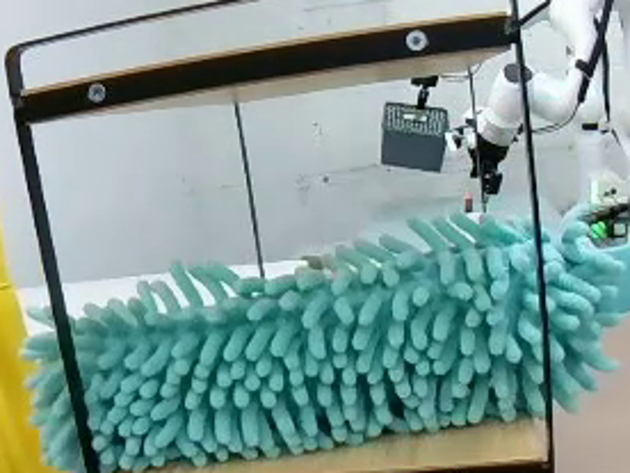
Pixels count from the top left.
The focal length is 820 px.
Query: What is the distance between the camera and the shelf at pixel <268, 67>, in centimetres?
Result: Approx. 31.8 cm.
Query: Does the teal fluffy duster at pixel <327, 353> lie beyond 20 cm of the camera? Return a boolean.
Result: True
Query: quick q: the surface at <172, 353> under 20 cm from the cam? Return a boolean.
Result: False
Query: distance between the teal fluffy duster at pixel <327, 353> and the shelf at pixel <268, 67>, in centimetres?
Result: Approx. 11.9 cm.
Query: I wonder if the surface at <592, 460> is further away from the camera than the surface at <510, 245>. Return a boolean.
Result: True
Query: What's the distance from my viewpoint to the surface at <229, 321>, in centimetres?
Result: Approx. 34.8 cm.
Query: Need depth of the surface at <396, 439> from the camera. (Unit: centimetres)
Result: Approx. 35.7 cm.
